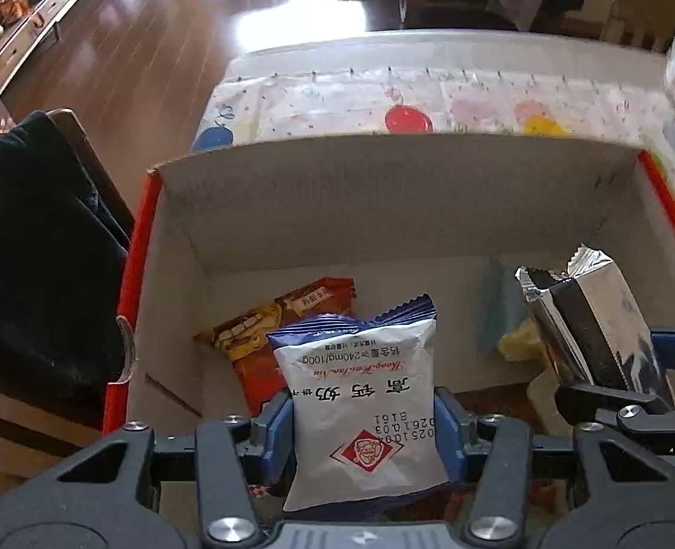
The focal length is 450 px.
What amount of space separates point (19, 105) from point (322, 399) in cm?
258.2

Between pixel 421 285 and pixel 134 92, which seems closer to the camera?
pixel 421 285

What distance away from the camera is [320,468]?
5.37 inches

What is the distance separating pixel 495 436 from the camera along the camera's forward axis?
0.309ft

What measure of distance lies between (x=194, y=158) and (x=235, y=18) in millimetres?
2243

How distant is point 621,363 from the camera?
151 millimetres

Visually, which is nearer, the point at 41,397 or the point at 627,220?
the point at 627,220

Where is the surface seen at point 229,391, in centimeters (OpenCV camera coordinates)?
(-6.6, 7.1, 26.1)

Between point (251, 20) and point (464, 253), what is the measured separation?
85.88 inches

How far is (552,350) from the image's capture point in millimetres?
173

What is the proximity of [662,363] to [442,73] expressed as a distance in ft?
1.172

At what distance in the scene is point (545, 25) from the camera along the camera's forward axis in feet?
5.285

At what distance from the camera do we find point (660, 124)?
1.219 feet

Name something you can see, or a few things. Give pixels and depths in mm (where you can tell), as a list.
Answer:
- orange snack bag (273, 326)
- cardboard box (398, 180): 238 mm
- table (487, 52): 432 mm

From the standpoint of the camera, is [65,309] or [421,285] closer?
[421,285]

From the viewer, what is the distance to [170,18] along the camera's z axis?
2108 mm

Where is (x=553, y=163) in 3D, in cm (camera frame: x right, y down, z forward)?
(11.9, -6.3, 22.3)

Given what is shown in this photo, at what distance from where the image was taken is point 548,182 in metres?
0.235
